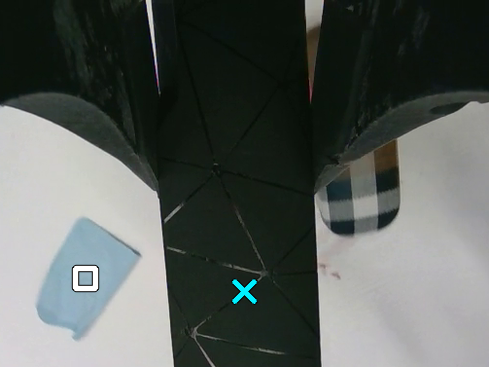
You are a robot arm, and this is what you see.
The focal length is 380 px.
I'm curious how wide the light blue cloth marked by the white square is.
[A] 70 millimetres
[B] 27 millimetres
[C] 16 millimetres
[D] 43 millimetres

A

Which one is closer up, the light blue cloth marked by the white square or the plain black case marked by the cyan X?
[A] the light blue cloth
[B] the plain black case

B

